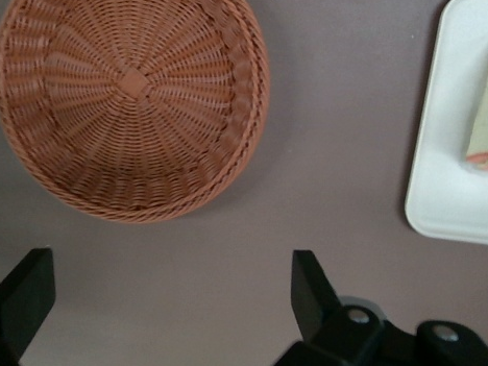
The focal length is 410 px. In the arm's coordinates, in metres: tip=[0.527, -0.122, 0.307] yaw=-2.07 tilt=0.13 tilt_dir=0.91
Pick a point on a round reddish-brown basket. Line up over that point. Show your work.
Round reddish-brown basket: at (130, 63)
Where the gripper would land: (227, 137)
Gap right in the picture ≈ -0.106 m
Gap up in the picture ≈ 0.080 m
Picture right, in the arm's axes = (cos(yaw), sin(yaw)) = (cos(-2.07), sin(-2.07)) = (-0.479, -0.878)
Picture up, in the arm's axes = (-sin(yaw), cos(yaw)) = (0.878, -0.479)
Move = gap right × picture right + gap up × picture up = -0.106 × (-0.479, -0.878) + 0.080 × (0.878, -0.479) = (0.121, 0.055) m
Goal = tip + move = (0.527, -0.122) + (0.121, 0.055) = (0.648, -0.067) m
Distance to move = √(0.121² + 0.055²) = 0.133 m
Already lined up (within 0.02 m)? 0.133 ≥ 0.02, so no
